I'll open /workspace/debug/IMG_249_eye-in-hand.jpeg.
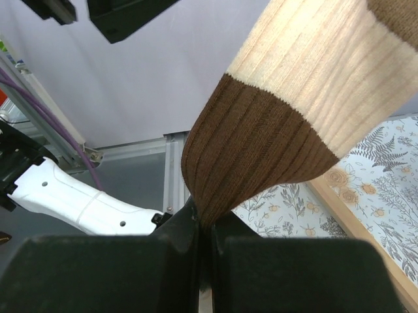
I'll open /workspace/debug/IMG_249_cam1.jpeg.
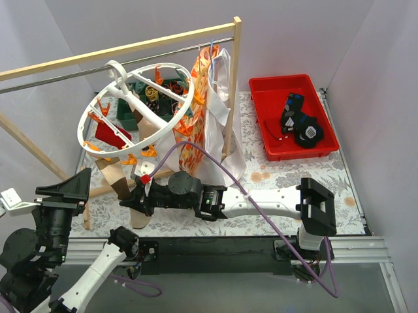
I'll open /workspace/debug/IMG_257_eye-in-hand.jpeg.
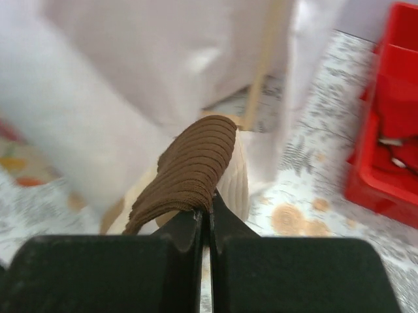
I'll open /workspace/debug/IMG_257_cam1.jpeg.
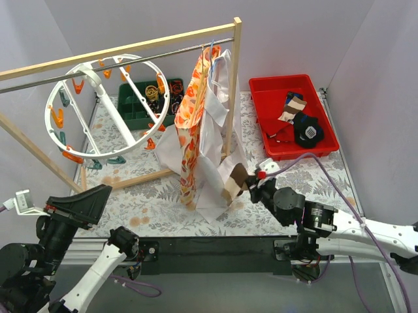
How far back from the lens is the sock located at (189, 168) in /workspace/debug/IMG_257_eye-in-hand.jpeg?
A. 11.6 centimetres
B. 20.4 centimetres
A

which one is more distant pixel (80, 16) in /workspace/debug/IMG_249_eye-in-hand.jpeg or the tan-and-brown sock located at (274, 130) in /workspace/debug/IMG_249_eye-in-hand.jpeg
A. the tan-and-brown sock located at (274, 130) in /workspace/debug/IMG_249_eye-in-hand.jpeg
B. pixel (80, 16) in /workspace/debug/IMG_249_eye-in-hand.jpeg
B

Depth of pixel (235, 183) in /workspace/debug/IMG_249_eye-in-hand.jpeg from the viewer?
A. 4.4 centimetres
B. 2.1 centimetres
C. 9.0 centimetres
C

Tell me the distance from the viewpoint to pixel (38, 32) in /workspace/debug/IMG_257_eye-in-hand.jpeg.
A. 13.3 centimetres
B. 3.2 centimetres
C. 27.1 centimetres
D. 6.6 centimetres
A

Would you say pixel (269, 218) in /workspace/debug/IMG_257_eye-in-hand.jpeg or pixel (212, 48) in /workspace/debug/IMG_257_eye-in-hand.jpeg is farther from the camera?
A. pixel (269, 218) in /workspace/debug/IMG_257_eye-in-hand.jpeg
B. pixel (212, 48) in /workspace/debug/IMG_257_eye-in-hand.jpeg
A

